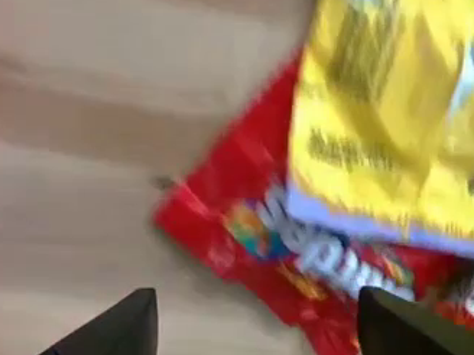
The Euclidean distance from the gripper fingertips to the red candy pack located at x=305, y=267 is 3 centimeters.
